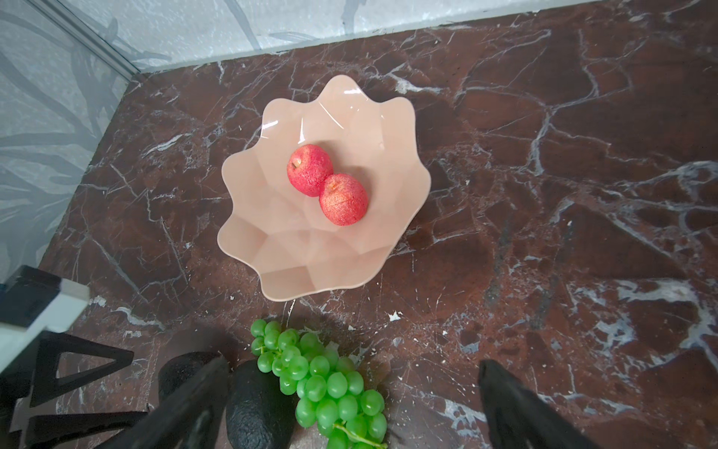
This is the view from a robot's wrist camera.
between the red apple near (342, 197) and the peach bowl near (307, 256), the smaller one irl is the red apple.
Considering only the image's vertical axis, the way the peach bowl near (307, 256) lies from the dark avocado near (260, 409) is up.
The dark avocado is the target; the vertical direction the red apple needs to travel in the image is down.
